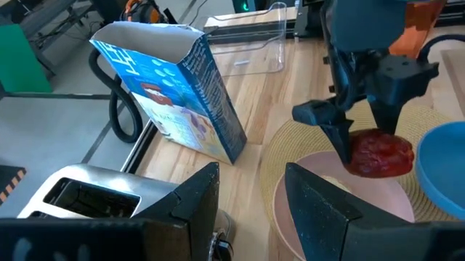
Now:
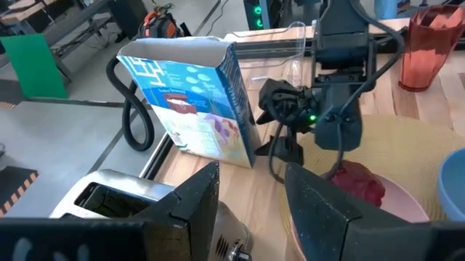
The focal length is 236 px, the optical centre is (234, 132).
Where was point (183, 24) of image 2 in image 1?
[167, 10]
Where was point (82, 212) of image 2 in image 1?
[53, 209]
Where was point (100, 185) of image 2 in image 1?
[72, 180]
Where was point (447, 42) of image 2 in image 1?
[427, 18]
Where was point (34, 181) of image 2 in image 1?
[22, 178]
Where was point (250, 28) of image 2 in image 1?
[236, 11]
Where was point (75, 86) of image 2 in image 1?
[59, 80]
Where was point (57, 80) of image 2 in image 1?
[39, 74]
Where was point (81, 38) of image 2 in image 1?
[61, 28]
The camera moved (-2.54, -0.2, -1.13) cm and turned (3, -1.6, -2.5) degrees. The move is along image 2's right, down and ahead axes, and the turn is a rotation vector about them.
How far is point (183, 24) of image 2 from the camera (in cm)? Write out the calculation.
Same point in image 1: (167, 10)
Lens distortion: small
Corrected for the turn = (167, 10) rotated by (-3, 1.6, 2.5) degrees = (181, 24)
Disparity in x = 181 - 183 = -2 px, too small to triangulate
Depth ≈ 233.3 cm
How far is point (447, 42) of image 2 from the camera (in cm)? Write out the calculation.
Same point in image 1: (427, 18)
Lens distortion: small
Corrected for the turn = (427, 18) rotated by (-3, 1.6, 2.5) degrees = (438, 39)
Disparity in x = 438 - 447 = -9 px, too small to triangulate
Depth ≈ 44.8 cm
